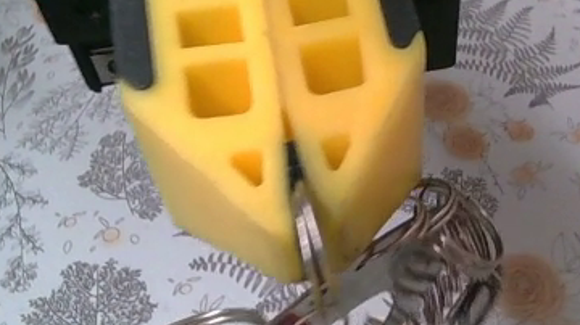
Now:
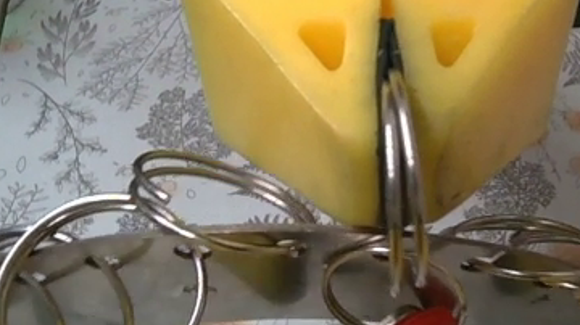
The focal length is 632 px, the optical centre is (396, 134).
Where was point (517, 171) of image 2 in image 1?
[460, 187]
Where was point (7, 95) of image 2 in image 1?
out of view
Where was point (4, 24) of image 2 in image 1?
out of view
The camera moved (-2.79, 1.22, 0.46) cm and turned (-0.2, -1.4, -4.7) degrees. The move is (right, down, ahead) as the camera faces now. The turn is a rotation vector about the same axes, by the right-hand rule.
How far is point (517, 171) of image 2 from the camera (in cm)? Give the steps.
In image 1: (460, 187)
Lens distortion: small
Without the rotation = (460, 187) rotated by (0.2, 1.4, 4.7) degrees = (471, 191)
Parallax in x = 471 − 517 = -46 px
Pixels from centre = 471 − 396 = 75 px
Depth = (focal length × move right − pixels from centre × move ahead) / parallax = (632 × (-2.79) − 75 × 0.46) / (-46) = (-1763.28 − 34.5) / (-46) = -1797.78 / (-46) = 39.1 cm
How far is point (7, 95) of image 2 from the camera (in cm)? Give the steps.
In image 1: out of view, so can't triangulate
Depth ≈ 37.9 cm
